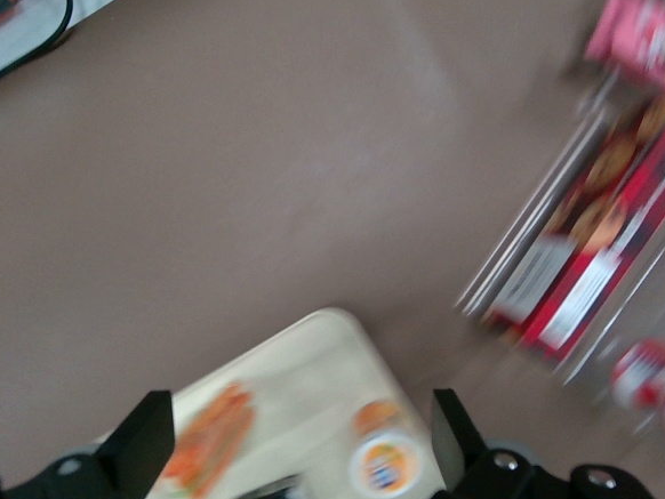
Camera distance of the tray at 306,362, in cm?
It's 45.3 centimetres away.

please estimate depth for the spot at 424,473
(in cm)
Roughly 45.3 centimetres.

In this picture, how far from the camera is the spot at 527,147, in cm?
Maybe 44.0 centimetres.

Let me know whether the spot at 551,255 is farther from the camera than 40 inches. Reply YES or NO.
NO.

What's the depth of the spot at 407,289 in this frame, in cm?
About 45.0 centimetres from the camera.

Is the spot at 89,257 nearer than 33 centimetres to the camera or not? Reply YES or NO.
NO.

